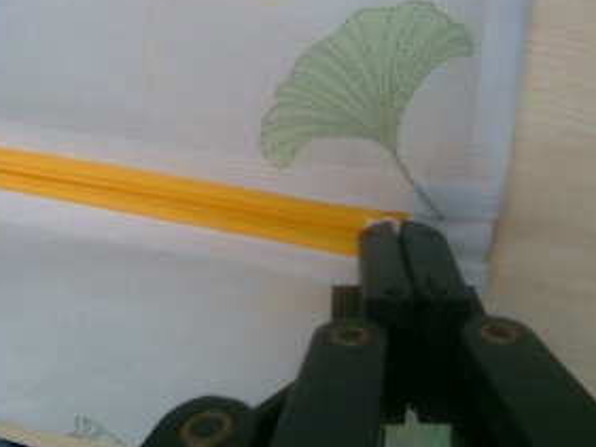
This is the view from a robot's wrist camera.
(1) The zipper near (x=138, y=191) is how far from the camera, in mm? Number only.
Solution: 152
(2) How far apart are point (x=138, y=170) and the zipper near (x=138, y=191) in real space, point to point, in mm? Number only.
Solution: 7
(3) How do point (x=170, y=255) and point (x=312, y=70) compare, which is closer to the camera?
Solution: point (x=312, y=70)
